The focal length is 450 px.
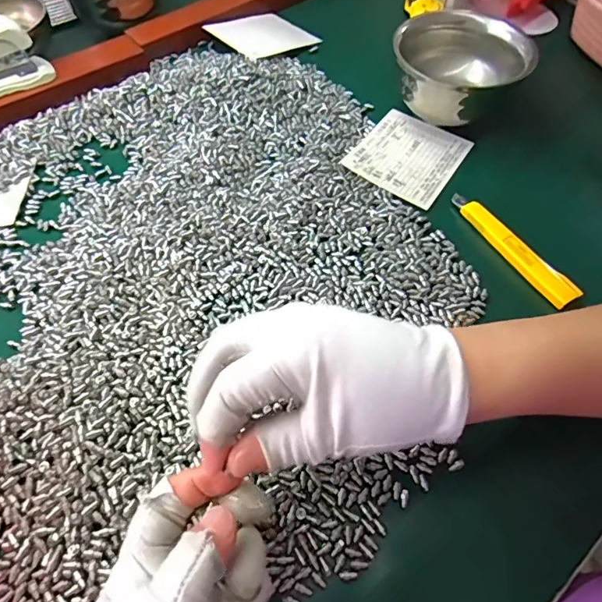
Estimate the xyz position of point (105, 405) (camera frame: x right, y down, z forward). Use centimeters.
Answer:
(-12.4, 6.6, 28.3)

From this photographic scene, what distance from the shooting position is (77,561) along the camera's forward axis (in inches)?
9.49

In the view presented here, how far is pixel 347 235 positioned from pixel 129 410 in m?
0.210

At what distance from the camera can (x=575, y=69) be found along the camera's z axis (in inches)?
20.38

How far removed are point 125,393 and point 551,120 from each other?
0.516m

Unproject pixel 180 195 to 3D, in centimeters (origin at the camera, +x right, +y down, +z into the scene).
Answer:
(-10.4, -9.1, 38.5)

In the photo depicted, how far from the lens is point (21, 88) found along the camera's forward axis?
437 mm

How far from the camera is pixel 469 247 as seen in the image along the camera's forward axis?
0.369m

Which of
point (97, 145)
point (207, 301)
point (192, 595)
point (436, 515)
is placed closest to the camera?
point (192, 595)

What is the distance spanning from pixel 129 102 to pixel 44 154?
0.095 m

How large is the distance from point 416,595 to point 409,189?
304mm

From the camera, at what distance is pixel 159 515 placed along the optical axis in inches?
8.11

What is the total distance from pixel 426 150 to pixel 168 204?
0.243 metres

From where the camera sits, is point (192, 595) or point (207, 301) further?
point (207, 301)

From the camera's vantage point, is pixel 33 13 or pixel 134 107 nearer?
pixel 134 107

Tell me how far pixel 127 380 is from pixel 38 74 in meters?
0.341

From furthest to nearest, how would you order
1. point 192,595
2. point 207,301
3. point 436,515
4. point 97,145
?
point 97,145 > point 207,301 > point 436,515 > point 192,595

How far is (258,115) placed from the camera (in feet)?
1.440

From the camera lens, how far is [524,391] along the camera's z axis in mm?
224

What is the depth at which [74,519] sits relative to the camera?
24.9 centimetres

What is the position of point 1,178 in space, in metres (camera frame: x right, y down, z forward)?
(-0.266, -0.109, 0.397)

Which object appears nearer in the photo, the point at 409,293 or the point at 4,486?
the point at 4,486

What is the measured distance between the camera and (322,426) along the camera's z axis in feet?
0.622
